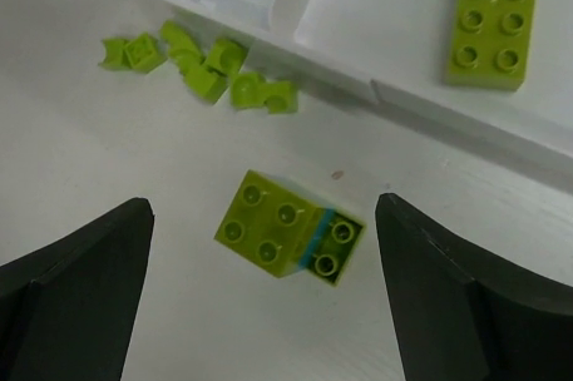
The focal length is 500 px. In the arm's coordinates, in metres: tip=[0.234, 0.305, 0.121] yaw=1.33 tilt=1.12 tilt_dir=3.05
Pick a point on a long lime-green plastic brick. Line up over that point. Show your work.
Long lime-green plastic brick: at (268, 226)
Going straight down, the gripper lands at: (299, 215)
Gap right in the image ≈ -0.011 m
Gap up in the image ≈ -0.004 m
Image right, in the arm's axes = (cos(yaw), sin(yaw)) = (cos(1.33), sin(1.33)) = (0.238, 0.971)
Image up, in the arm's axes = (-sin(yaw), cos(yaw)) = (-0.971, 0.238)
Move = gap right · image right + gap up · image up = -0.011 · (0.238, 0.971) + (-0.004) · (-0.971, 0.238) = (0.001, -0.012) m
Goal = tip + move = (0.234, 0.305) + (0.001, -0.012) = (0.235, 0.293) m
Length of the move = √(0.001² + (-0.012)²) = 0.012 m
Lined up to begin with (within 0.02 m)? 0.012 < 0.02, so yes
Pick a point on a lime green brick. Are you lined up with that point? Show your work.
Lime green brick: at (488, 57)
Going straight down, the gripper lands at: (299, 215)
Gap right in the image ≈ 0.077 m
Gap up in the image ≈ 0.065 m
Image right, in the arm's axes = (cos(yaw), sin(yaw)) = (cos(1.33), sin(1.33)) = (0.238, 0.971)
Image up, in the arm's axes = (-sin(yaw), cos(yaw)) = (-0.971, 0.238)
Move = gap right · image right + gap up · image up = 0.077 · (0.238, 0.971) + 0.065 · (-0.971, 0.238) = (-0.045, 0.090) m
Goal = tip + move = (0.234, 0.305) + (-0.045, 0.090) = (0.189, 0.395) m
Length of the move = √((-0.045)² + 0.090²) = 0.101 m
Lined up (within 0.02 m)? 0.101 ≥ 0.02, so no
